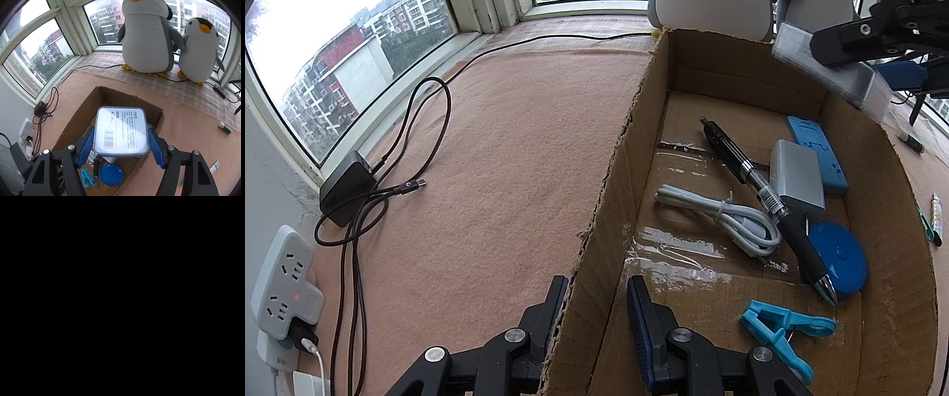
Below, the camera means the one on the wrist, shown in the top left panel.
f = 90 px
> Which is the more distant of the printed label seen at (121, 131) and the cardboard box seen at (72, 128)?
cardboard box
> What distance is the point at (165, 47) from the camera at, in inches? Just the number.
7.7
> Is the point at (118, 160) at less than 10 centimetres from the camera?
no
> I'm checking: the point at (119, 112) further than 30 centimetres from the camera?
no
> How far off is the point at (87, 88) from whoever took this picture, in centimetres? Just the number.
31.8
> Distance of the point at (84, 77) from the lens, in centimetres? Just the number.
35.9
